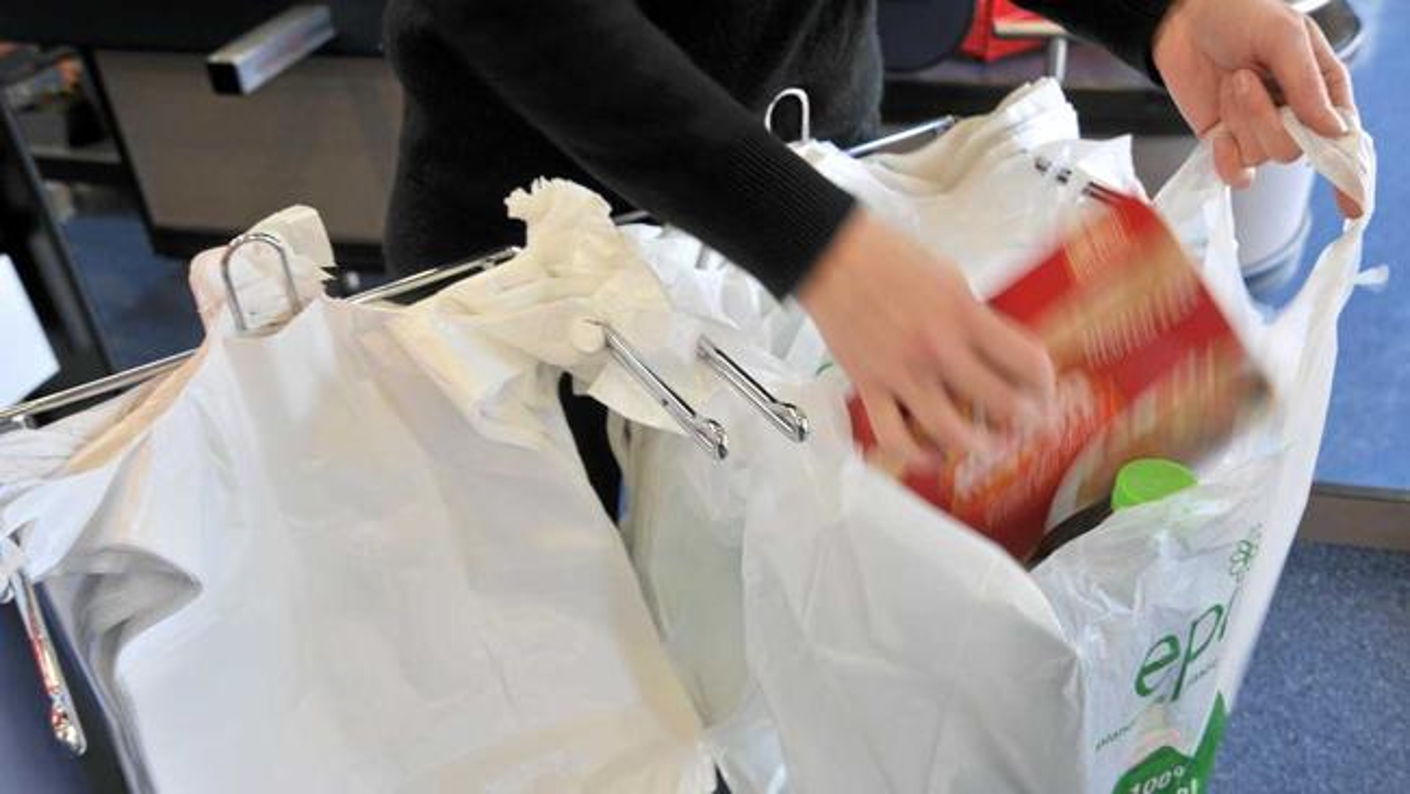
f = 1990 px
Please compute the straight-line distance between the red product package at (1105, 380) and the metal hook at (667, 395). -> Approximately 23.4 cm
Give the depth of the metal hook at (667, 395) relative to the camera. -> Approximately 108.3 cm
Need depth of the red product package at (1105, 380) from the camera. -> Approximately 104.0 cm
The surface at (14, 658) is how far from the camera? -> Approximately 112.3 cm
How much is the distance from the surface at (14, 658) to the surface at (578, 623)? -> Approximately 32.2 cm
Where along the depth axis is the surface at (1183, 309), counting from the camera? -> Approximately 105.2 cm
